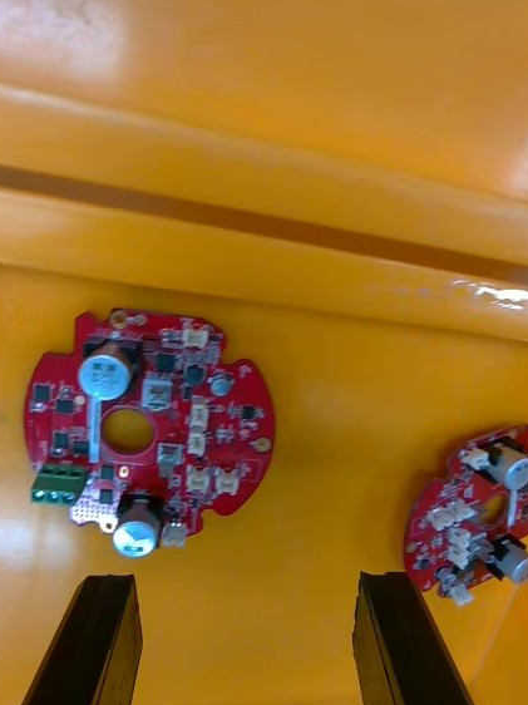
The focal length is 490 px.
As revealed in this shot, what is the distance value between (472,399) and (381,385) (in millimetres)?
47

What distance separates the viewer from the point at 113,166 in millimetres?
98

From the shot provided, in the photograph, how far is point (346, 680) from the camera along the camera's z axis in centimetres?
27.0

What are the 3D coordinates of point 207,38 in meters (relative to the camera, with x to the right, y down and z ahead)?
(-0.017, -0.096, 0.150)

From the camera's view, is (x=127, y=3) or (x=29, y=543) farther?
(x=29, y=543)

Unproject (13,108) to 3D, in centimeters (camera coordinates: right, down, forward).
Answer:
(-4.7, -4.5, 9.0)

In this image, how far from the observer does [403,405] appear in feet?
0.702

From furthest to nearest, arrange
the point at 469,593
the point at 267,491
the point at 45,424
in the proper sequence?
1. the point at 469,593
2. the point at 267,491
3. the point at 45,424

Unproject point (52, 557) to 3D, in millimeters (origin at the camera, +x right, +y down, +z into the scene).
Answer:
(-87, 84, 198)

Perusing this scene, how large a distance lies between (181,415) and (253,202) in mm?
94

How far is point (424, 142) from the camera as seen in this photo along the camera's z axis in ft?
0.584

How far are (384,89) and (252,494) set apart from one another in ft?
0.505

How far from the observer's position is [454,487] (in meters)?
0.222

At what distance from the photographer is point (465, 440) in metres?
0.230

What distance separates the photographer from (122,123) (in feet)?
0.313

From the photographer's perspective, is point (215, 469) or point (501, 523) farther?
point (501, 523)

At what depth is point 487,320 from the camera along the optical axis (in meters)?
0.132

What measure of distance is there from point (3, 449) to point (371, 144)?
0.172m

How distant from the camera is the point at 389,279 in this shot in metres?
0.121

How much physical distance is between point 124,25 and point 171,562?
200 mm

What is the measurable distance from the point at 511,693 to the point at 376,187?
12.05 inches

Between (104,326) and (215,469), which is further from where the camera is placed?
(215,469)

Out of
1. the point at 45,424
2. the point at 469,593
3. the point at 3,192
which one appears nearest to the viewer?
the point at 3,192
